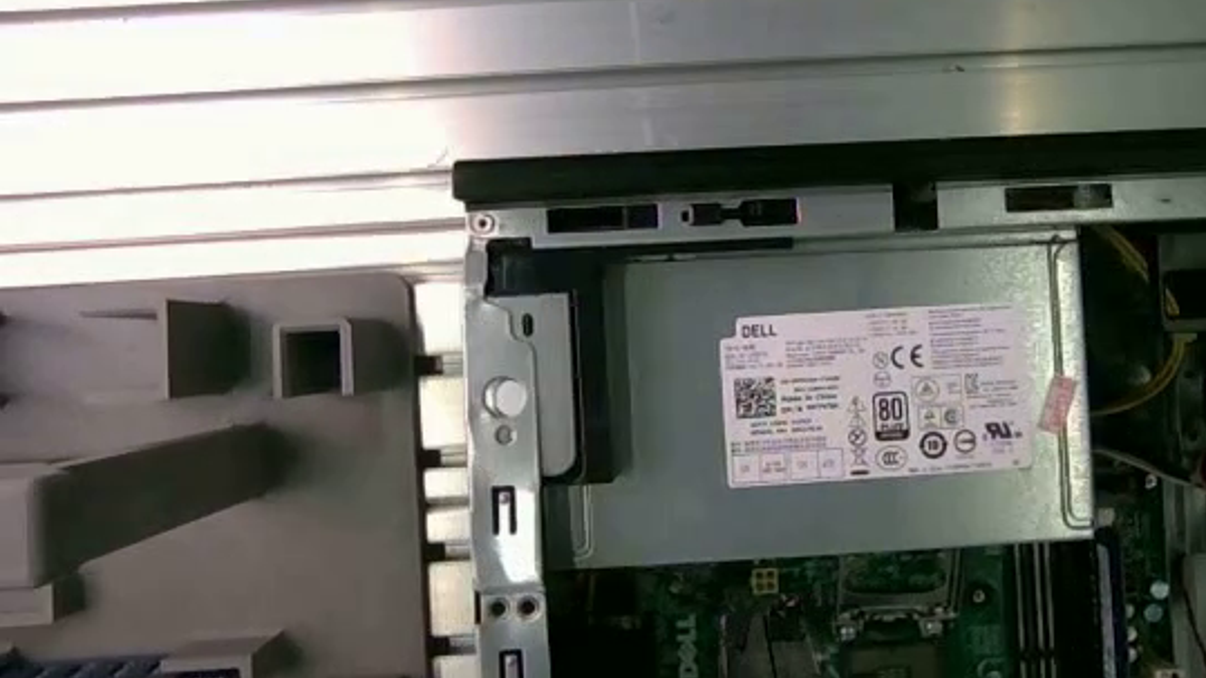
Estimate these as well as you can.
Q: Which of the two, the psu at pixel (837, 401) or the jig at pixel (224, 493), is further from the camera? Tell me briefly.
A: The jig.
Q: How wide does the psu at pixel (837, 401) measure (centimeters)? Roughly is fine. Tell me briefly.
A: Just about 9cm.
Q: What's the length of the vector from the psu at pixel (837, 401) to the jig at pixel (224, 493) (centimeters)? Roughly is fine. Tell me briefly.
A: It's about 26cm.
Q: Could you tell me how long the psu at pixel (837, 401) is in the real world (centimeters)? Roughly is fine. Tell me briefly.
A: Maybe 15cm.
